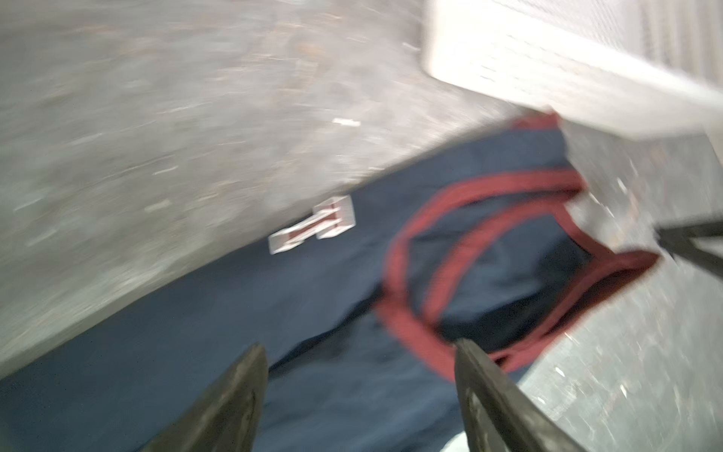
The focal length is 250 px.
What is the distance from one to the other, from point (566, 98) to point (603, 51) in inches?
3.17

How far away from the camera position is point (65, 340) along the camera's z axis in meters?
0.173

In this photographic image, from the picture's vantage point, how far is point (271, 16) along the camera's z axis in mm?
240

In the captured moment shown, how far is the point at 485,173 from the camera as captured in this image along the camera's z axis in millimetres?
246

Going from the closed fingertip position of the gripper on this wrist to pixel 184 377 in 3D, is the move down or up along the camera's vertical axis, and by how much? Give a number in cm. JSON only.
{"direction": "down", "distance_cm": 5.5}

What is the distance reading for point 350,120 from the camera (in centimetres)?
24.0

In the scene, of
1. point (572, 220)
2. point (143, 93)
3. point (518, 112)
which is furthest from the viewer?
point (518, 112)

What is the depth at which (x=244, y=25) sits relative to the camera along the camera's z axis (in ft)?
0.767

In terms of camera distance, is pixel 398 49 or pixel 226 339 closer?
pixel 226 339

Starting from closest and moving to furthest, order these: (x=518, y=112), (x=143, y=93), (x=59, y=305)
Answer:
(x=59, y=305) → (x=143, y=93) → (x=518, y=112)

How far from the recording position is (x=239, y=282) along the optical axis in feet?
0.651

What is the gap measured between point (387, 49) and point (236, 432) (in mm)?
298

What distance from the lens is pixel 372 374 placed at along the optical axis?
0.192 meters

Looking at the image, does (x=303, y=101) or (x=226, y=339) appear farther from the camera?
(x=303, y=101)

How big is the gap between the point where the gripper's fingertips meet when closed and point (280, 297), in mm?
124

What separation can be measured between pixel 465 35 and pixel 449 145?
0.090 m

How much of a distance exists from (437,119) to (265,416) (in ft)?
0.930

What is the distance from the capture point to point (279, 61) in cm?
23.5

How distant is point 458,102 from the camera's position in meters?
0.267

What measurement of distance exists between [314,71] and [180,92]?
116 millimetres

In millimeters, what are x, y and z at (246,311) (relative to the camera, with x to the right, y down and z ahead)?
(-89, 66, 196)

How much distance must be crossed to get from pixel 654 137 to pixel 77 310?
0.611m

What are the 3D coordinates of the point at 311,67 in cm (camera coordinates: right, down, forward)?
(-4.7, -13.5, 24.1)

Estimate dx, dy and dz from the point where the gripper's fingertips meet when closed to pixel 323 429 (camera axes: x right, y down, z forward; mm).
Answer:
(-27, 94, 93)

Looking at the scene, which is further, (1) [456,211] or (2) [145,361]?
(1) [456,211]

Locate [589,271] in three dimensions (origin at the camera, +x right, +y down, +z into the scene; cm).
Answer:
(20.9, 4.3, 22.9)

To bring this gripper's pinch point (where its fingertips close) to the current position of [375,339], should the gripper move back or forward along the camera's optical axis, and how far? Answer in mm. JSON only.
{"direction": "forward", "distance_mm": 102}
